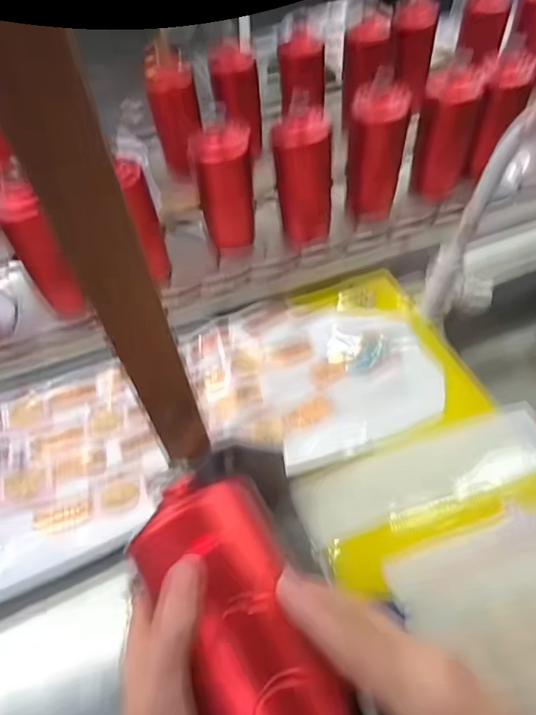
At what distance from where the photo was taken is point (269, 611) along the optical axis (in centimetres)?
24.1

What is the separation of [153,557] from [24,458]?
1.165 ft

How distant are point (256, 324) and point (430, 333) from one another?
22.7cm

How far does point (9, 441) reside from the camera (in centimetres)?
55.3

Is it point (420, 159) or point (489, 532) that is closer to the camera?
point (489, 532)

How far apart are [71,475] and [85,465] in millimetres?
18

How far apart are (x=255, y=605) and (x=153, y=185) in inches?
27.16

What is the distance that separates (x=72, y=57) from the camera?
188mm

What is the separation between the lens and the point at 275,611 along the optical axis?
0.794 feet

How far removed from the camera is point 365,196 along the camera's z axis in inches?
29.04

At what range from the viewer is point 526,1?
93.3 cm

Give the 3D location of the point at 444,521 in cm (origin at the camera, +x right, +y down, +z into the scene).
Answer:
(17.4, 16.2, 46.1)

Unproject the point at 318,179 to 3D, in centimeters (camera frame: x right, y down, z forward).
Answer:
(7.3, -25.6, 67.4)

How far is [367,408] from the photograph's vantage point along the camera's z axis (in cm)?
55.2

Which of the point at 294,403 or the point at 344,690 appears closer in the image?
the point at 344,690

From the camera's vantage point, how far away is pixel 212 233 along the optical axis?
70.5cm

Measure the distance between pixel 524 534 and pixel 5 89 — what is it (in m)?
0.505

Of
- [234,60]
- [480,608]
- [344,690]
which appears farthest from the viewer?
[234,60]

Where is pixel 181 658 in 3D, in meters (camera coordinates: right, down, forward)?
(-0.042, 0.147, 0.230)

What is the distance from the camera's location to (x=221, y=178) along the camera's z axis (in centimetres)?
64.9

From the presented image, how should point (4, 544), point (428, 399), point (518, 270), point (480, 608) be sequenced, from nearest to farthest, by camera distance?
point (480, 608) → point (4, 544) → point (428, 399) → point (518, 270)

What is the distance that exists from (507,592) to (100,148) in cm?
46.6

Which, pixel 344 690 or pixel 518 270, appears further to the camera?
pixel 518 270
